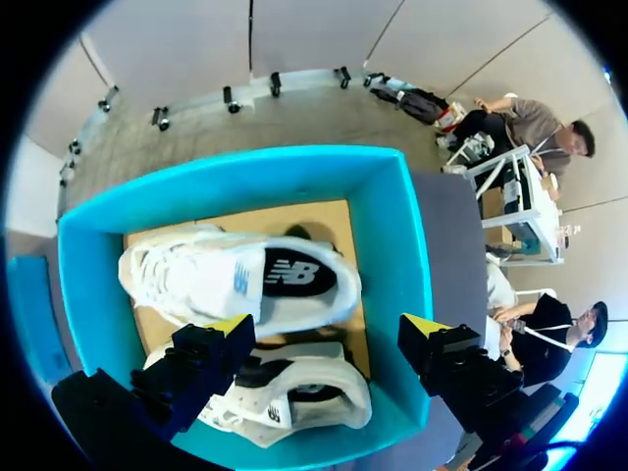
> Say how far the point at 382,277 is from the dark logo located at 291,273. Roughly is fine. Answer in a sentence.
I'd say 98 mm.
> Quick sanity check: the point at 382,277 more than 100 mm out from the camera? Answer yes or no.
yes
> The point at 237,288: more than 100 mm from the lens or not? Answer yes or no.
yes
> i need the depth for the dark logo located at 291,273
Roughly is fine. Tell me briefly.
218 mm.
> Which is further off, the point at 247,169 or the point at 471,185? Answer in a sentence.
The point at 471,185 is further away.
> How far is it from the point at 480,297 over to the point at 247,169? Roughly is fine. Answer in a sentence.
I get 483 mm.
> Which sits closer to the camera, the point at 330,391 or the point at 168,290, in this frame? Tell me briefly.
The point at 168,290, it seems.
